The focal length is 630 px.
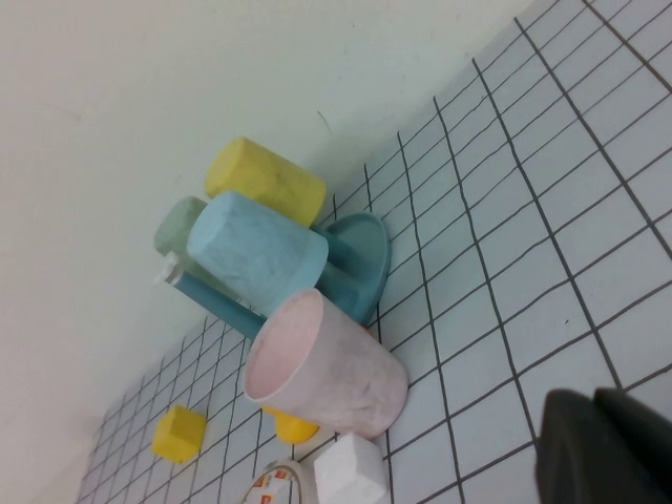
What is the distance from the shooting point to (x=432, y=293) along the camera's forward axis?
426 millimetres

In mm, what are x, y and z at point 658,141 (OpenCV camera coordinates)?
(178, -64, 344)

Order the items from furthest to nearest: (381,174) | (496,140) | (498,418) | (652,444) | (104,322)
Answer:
1. (104,322)
2. (381,174)
3. (496,140)
4. (498,418)
5. (652,444)

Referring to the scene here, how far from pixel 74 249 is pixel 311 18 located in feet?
1.167

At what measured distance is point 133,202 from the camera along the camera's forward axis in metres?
0.655

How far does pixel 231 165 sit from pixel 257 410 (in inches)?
7.91

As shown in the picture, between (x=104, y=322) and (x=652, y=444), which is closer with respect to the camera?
(x=652, y=444)

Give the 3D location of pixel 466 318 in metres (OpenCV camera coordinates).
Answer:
(0.084, 0.036, 0.385)

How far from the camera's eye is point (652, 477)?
8.8 cm

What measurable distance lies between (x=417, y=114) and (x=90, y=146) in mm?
314

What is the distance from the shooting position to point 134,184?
642 mm

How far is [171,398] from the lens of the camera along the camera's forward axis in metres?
0.686

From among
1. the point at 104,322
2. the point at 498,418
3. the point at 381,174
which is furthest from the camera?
the point at 104,322

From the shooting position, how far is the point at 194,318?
75.3 cm

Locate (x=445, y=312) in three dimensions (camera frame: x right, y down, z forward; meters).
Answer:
(0.075, 0.033, 0.403)

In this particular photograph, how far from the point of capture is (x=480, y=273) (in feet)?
1.306

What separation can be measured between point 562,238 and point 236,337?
36.7 centimetres

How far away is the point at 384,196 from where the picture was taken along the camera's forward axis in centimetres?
55.2

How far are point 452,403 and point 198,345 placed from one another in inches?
16.19

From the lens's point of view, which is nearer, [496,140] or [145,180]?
[496,140]

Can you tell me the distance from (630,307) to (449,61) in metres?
0.337

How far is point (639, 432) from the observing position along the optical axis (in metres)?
0.096

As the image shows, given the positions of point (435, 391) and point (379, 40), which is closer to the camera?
point (435, 391)
